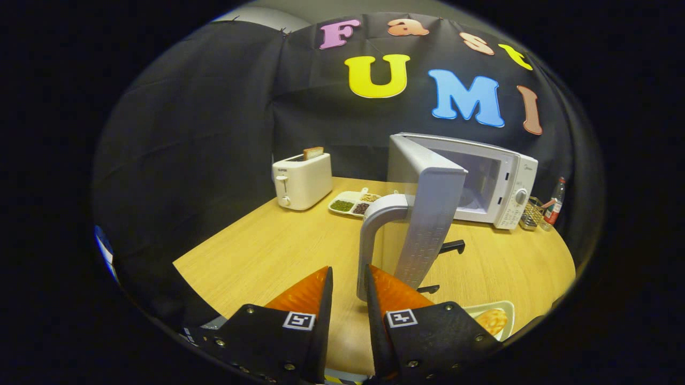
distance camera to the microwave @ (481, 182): 0.418m.
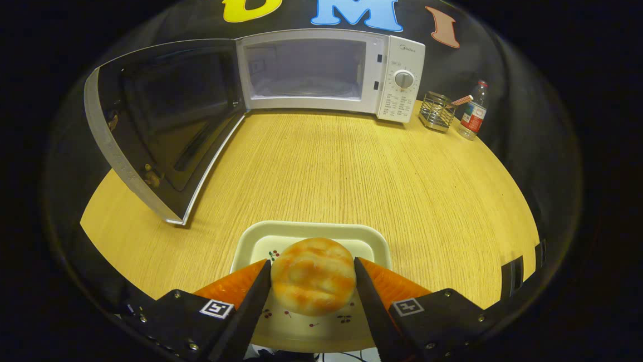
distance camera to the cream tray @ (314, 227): 0.169m.
